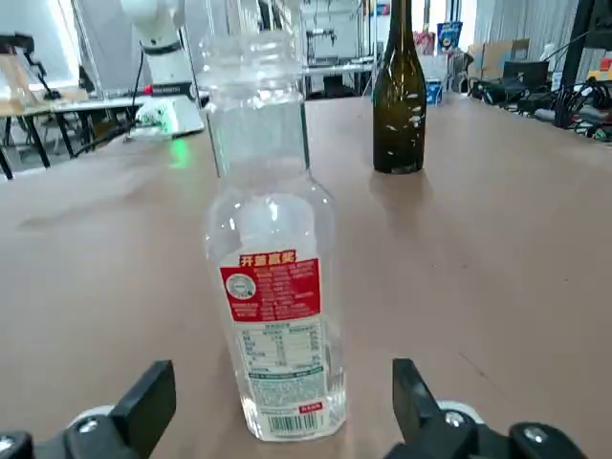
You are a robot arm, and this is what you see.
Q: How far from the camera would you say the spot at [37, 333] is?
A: 30.4cm
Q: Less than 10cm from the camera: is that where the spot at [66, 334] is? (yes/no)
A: No
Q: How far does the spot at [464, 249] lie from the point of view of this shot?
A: 37.9cm
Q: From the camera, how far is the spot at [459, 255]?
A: 36.8cm
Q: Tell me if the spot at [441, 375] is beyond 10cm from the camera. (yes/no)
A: Yes
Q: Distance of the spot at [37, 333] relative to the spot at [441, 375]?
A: 31.6cm
